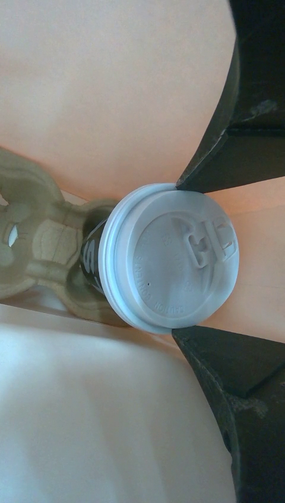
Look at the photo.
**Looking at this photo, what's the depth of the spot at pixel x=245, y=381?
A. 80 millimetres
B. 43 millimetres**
A

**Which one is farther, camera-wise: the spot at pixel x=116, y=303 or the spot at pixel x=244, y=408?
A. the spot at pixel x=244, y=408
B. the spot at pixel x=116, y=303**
B

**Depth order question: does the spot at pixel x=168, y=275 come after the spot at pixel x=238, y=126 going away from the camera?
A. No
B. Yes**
B

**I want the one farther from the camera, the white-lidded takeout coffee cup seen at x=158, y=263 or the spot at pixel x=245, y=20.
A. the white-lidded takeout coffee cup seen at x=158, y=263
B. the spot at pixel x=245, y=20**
A

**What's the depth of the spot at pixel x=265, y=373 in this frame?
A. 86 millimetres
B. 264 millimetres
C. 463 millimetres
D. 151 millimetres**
A

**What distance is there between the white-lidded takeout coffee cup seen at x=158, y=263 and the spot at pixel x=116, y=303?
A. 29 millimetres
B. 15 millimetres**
A

